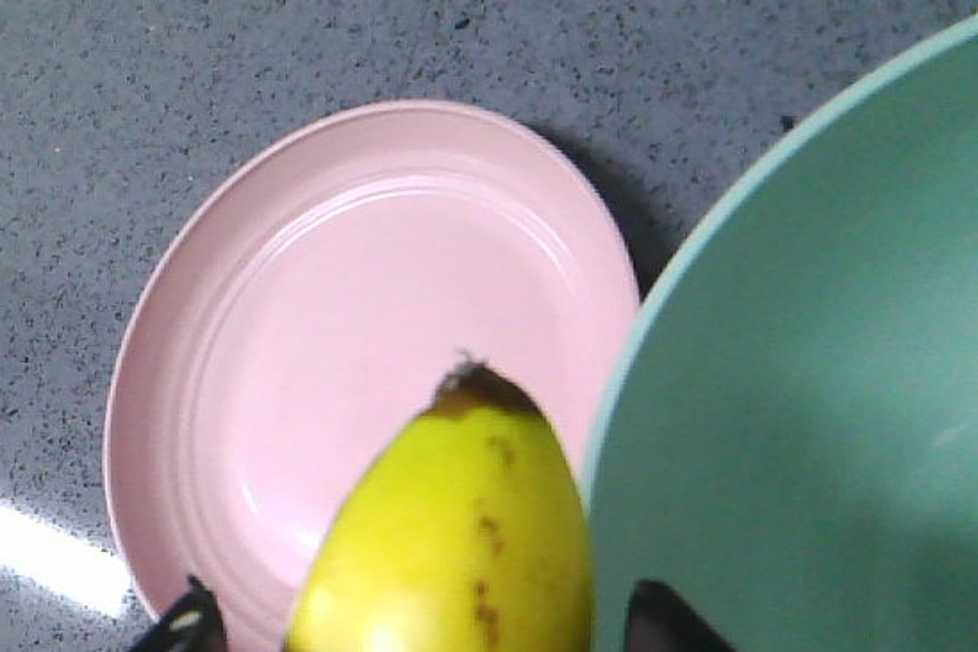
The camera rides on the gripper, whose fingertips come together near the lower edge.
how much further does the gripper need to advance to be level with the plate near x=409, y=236 Estimated 8.0 in.
